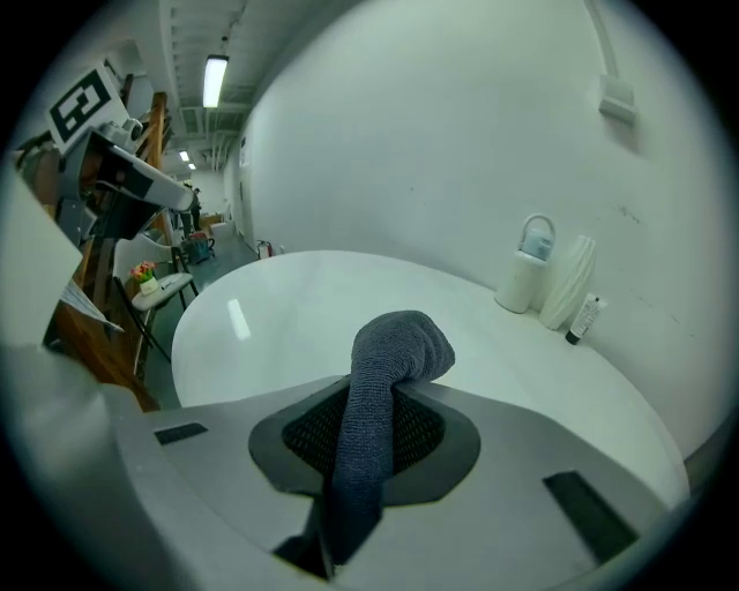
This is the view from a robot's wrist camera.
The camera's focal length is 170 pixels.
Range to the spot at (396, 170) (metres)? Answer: 0.507 metres
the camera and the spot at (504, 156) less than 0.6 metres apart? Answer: yes
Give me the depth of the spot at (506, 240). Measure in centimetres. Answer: 35.4 centimetres
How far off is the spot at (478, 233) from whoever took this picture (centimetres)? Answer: 39.9 centimetres
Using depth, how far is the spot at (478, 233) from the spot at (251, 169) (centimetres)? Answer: 276.6 centimetres
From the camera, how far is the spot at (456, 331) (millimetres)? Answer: 265 millimetres
